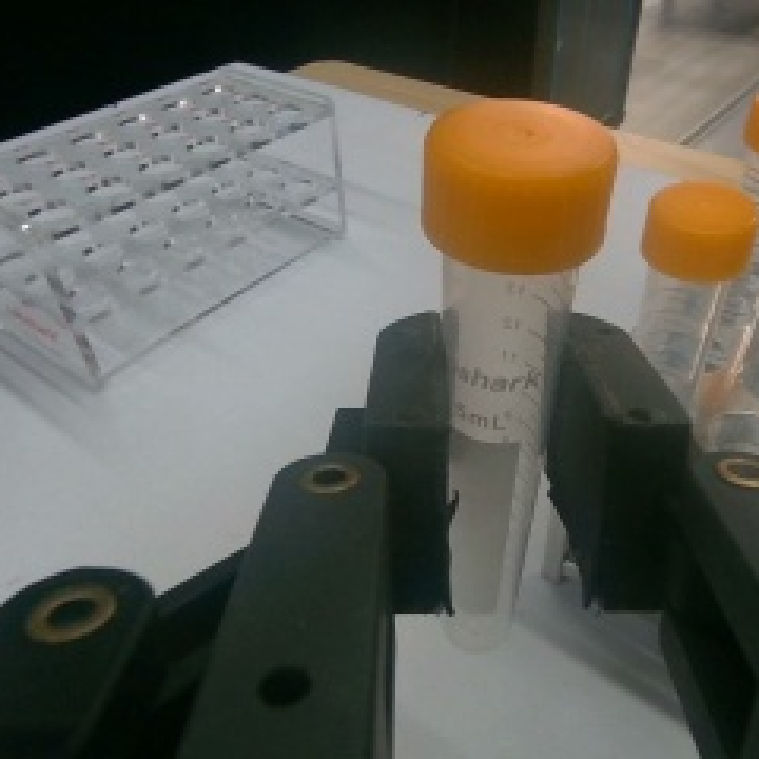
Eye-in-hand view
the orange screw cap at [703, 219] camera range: 12.8 cm
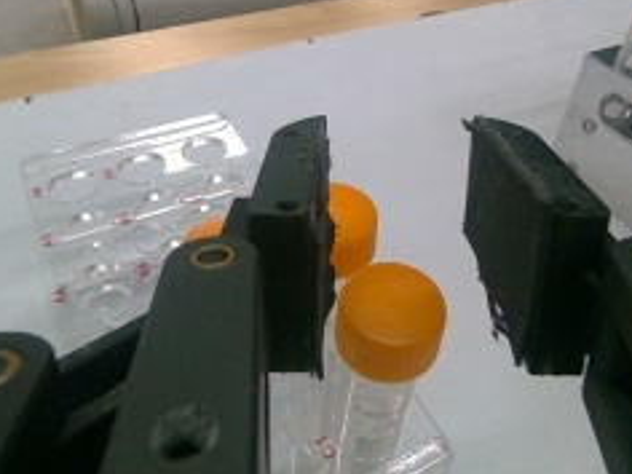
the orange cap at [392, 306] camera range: 10.0 cm
